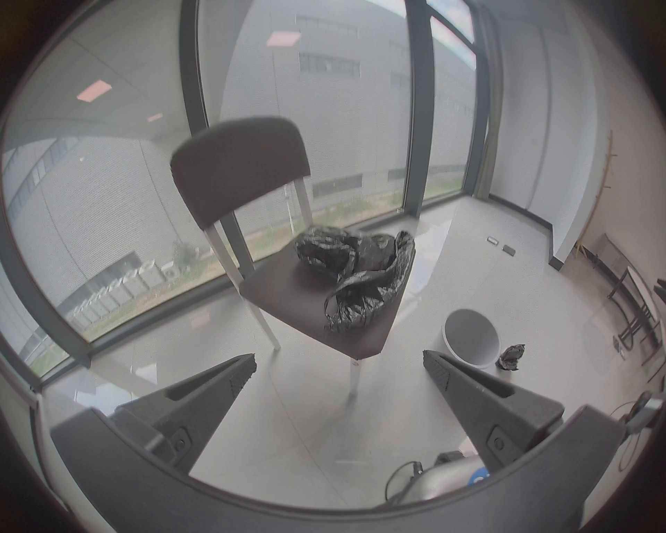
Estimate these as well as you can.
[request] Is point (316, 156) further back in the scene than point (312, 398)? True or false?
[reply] true
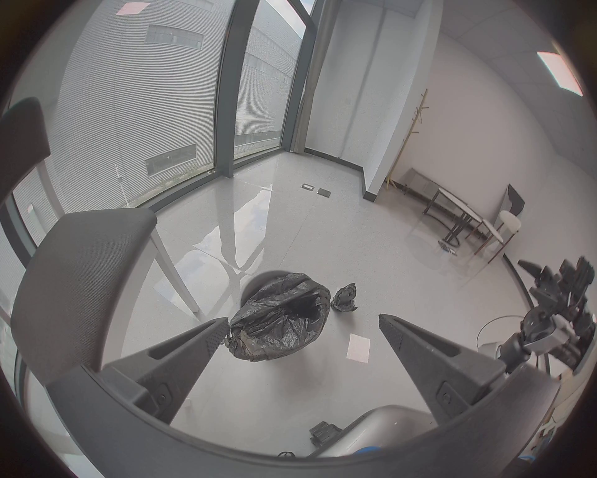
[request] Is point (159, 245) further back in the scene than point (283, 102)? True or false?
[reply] false
